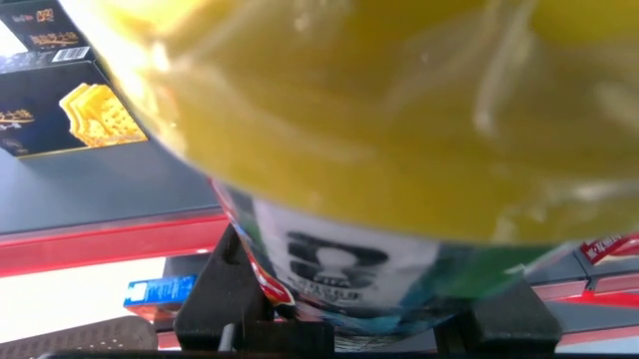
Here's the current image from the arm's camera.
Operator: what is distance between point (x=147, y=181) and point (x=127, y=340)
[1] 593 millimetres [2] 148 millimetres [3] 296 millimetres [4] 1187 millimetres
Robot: [2]
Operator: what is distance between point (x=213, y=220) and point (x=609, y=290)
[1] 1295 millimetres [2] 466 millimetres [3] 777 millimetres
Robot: [3]
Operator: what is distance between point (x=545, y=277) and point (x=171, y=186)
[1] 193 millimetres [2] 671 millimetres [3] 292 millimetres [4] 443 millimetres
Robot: [2]
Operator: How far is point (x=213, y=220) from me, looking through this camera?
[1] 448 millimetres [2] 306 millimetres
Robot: [2]
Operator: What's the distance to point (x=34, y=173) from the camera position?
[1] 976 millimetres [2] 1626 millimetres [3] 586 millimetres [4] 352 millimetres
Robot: [4]
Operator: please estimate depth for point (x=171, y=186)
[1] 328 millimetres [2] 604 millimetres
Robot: [1]
